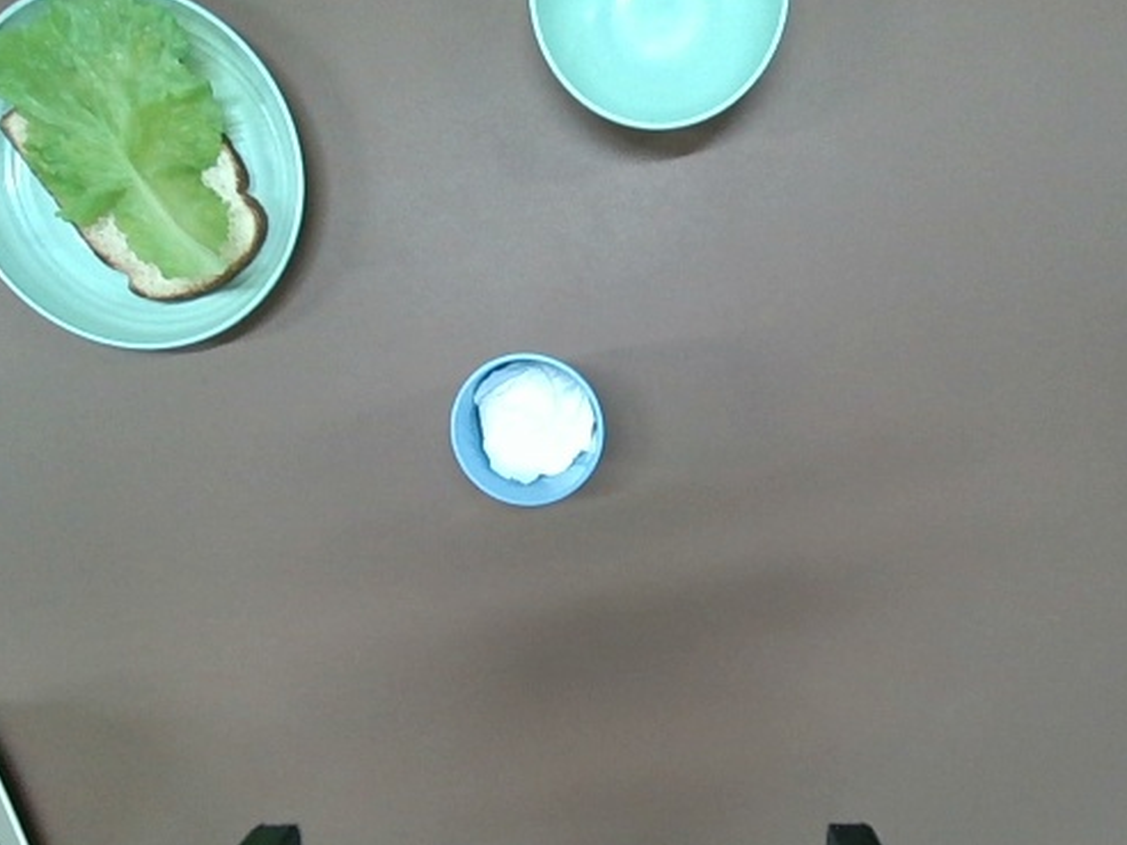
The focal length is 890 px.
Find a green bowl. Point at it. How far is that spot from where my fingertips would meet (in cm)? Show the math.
Where the fingertips would meet: at (567, 844), depth ≈ 16.4 cm
Green bowl: at (658, 35), depth ≈ 49.3 cm
Forward = object depth − fingertip depth = 49.3 − 16.4 = 32.9 cm
Right of the fingertips ≈ 3.0 cm
Down from the fingertips ≈ -32.7 cm
Total distance = √(forward² + right² + down²) = √(32.9² + 3.0² + (-32.7)²) = 46.5 cm
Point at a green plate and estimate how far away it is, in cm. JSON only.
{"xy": [33, 248], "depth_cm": 51.9}
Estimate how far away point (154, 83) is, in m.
0.48
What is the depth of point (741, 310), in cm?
53.7
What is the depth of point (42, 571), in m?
0.57
